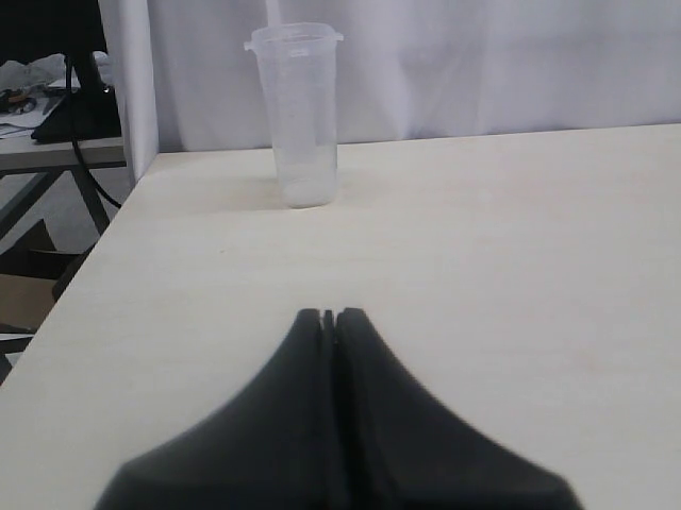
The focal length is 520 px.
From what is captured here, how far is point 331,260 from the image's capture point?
0.465 m

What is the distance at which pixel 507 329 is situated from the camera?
38.0 cm

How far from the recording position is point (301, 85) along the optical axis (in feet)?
1.558

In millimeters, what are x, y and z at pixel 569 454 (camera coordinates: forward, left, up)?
(295, -129, -125)

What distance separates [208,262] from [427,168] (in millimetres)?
279

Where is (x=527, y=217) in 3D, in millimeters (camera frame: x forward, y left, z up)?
(506, -182, 14)

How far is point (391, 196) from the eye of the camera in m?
0.558

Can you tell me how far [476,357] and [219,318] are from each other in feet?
0.638

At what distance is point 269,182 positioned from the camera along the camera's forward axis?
60.3 centimetres

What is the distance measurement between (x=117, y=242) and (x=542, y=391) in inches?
15.64

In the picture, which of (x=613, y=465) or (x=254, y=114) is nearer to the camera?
(x=613, y=465)

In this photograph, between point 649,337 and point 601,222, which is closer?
point 649,337

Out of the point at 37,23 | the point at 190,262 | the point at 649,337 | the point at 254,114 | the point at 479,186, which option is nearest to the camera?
the point at 649,337

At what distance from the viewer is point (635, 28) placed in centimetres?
61.5

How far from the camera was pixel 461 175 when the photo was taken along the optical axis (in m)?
0.586

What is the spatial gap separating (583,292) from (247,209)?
327mm

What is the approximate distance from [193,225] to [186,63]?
0.726ft

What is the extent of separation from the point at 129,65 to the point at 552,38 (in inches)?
19.17

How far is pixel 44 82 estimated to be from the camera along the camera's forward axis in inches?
37.96

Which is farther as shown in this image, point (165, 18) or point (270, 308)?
point (165, 18)

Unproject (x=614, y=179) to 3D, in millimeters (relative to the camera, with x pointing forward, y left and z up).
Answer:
(559, -292, 55)

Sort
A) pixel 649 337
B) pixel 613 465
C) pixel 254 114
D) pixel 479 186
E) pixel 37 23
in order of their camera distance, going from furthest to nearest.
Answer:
pixel 37 23
pixel 254 114
pixel 479 186
pixel 649 337
pixel 613 465

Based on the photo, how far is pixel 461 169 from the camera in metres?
0.601
